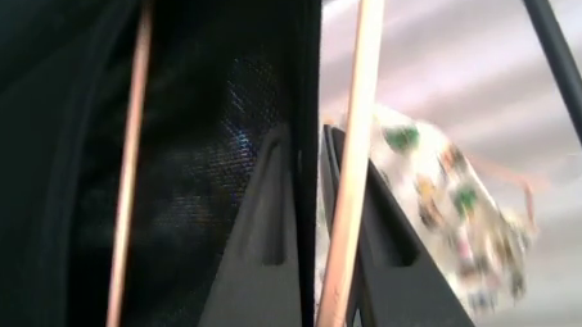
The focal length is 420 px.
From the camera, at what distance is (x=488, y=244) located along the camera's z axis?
58.6 cm

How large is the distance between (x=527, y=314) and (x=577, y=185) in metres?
0.314

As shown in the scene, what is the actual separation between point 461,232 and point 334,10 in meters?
0.998

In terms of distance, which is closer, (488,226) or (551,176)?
(488,226)

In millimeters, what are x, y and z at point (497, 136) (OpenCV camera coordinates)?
(518, -69, 1050)

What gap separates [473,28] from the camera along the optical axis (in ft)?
3.629

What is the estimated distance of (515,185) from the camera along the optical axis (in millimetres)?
1016

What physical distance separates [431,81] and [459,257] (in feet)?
2.232

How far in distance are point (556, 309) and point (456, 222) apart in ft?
1.814

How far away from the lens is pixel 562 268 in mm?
926

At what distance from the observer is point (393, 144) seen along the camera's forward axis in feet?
1.716

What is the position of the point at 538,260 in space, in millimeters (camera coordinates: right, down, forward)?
(557, 219, 951)

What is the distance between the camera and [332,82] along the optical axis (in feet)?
4.148

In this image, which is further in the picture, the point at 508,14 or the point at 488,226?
the point at 508,14

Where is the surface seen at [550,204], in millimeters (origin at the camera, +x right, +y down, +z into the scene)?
(592, 93, 963)

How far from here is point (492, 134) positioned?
1057 mm

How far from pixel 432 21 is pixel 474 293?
0.805 m

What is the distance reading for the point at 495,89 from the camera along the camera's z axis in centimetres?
106.2

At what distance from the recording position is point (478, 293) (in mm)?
656

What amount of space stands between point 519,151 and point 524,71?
20.0 cm
